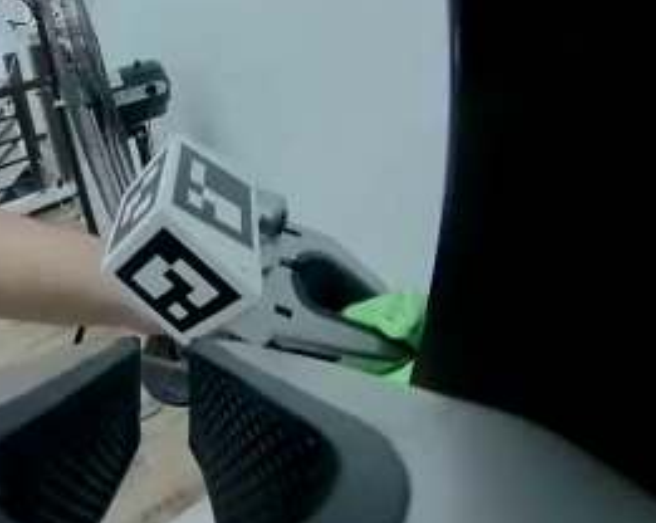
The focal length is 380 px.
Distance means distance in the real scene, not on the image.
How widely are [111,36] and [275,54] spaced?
0.839 meters

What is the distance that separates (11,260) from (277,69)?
783mm

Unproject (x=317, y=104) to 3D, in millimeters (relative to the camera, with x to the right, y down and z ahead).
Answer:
(-7, -345, 822)

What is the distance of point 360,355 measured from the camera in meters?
0.243

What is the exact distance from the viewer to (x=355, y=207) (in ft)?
3.014

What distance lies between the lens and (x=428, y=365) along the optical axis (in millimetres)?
178

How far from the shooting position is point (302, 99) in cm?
83.7

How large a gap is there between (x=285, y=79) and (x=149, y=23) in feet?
1.884

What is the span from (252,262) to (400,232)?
729mm

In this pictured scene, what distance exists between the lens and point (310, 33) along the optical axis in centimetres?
73.6

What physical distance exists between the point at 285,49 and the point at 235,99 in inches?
9.05

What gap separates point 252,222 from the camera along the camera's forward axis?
8.05 inches

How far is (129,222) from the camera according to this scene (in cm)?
17.7

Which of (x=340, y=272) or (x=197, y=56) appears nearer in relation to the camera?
(x=340, y=272)

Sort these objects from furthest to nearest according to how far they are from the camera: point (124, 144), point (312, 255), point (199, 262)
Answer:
point (124, 144)
point (312, 255)
point (199, 262)

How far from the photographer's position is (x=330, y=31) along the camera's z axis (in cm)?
71.1

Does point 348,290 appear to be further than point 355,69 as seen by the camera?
No

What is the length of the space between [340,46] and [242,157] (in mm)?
450

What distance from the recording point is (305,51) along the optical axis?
76.5 centimetres

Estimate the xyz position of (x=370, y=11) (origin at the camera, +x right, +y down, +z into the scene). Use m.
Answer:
(0.112, -0.456, 0.649)

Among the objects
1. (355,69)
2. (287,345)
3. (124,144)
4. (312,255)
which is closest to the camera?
(287,345)

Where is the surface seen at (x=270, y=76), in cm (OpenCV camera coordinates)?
(-11.7, -44.0, 84.7)
